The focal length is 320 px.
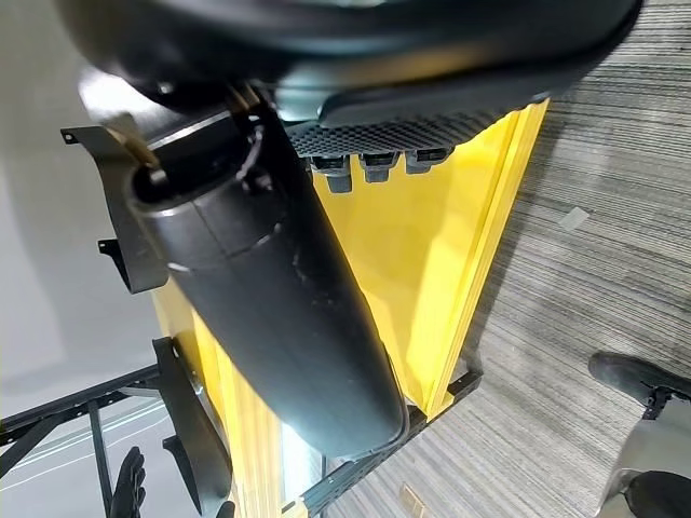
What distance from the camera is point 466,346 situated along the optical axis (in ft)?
2.661

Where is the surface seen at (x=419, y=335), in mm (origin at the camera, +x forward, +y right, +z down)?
(556, 127, 112)

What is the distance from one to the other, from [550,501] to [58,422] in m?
1.067

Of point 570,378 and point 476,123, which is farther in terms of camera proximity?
point 570,378

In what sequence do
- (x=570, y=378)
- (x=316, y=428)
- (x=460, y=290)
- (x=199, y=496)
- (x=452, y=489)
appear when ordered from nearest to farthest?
1. (x=316, y=428)
2. (x=199, y=496)
3. (x=460, y=290)
4. (x=570, y=378)
5. (x=452, y=489)

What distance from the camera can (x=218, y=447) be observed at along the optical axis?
0.386m

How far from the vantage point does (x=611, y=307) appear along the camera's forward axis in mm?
565

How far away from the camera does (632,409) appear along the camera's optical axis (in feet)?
1.902

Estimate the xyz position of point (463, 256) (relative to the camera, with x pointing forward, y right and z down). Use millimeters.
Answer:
(454, 165, -18)

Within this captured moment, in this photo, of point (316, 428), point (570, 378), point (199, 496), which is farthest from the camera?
point (570, 378)

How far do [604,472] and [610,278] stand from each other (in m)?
0.394

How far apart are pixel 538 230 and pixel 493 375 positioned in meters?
0.357

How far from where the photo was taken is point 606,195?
534 millimetres

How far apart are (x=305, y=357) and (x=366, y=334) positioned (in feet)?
0.053

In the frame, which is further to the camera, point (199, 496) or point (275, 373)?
point (199, 496)

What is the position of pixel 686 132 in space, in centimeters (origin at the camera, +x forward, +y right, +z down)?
(44.7, 47.3, -19.0)

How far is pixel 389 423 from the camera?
9.1cm

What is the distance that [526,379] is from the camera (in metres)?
0.713

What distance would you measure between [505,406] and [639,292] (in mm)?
383

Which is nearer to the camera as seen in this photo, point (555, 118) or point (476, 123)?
point (476, 123)

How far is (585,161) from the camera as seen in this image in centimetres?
54.3

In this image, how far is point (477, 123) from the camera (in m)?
0.069

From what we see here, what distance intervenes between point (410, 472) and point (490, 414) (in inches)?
19.23
